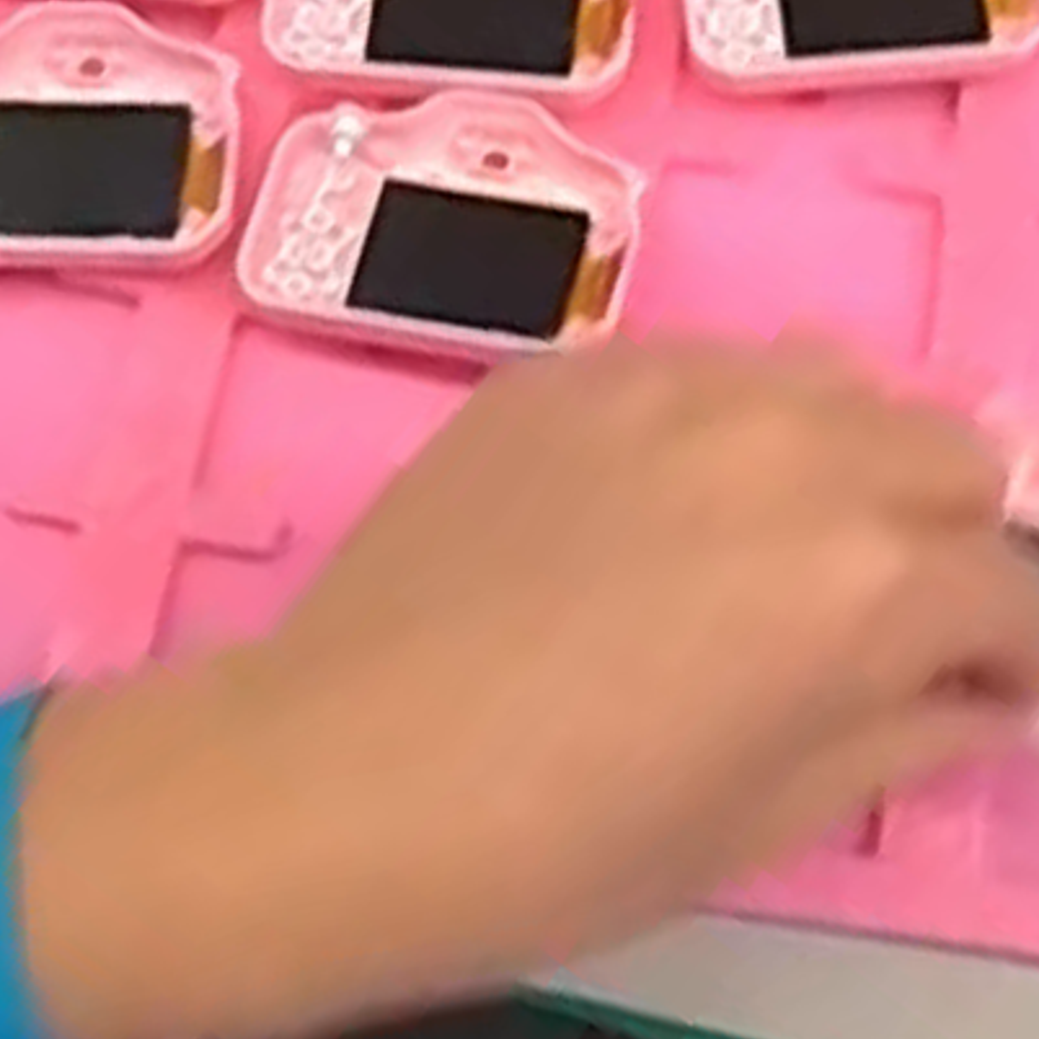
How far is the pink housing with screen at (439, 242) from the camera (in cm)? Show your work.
Edge pixels: (242, 226), (641, 226)
Real span ≈ 8.9 cm
Span in pixels = 641 − 242 = 399 px
Focal length ≈ 2040 px
Distance from the camera = focal length × real span ÷ span in pixels = 2040 × 8.9 ÷ 399 = 45.5 cm
